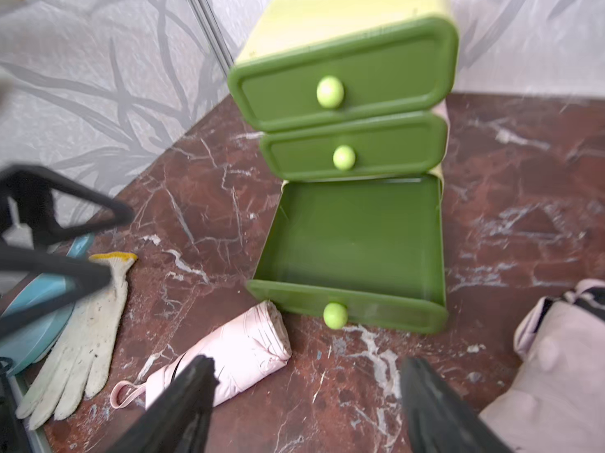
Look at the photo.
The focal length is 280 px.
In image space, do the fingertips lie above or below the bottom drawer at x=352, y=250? below
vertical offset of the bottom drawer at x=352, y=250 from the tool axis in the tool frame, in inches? 4.3 in down
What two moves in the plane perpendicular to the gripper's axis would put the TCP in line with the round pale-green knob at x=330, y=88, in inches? 0.7 in right, 2.7 in up
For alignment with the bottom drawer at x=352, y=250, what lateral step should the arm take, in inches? 2.2 in right
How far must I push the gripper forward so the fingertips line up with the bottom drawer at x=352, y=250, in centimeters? around 22.6 cm
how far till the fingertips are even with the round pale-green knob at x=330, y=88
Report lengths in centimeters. around 19.1 cm
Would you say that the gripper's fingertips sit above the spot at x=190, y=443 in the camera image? yes
